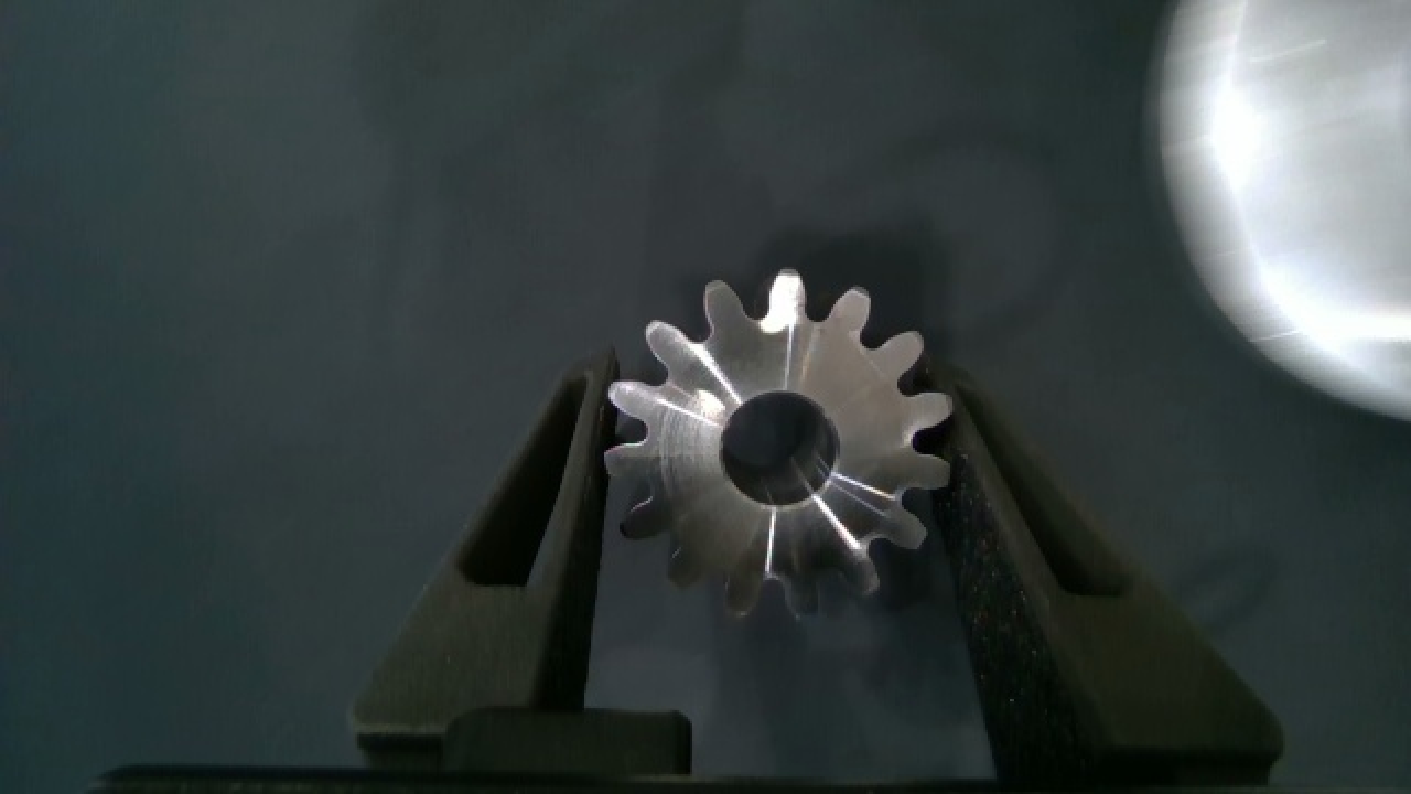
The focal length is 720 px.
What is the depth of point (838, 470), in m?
0.099
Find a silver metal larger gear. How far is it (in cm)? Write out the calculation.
Pixel: (777, 462)
Opposite edges: (773, 577), (783, 271)
Size in the image = √((783 - 773)² + (577 - 271)²) = 306 px
Physical size ≈ 4.3 cm
Distance = focal length × physical size / size in the image = 720 × 4.3 / 306 = 10.1 cm
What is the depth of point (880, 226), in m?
0.161
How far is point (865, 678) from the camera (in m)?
0.179
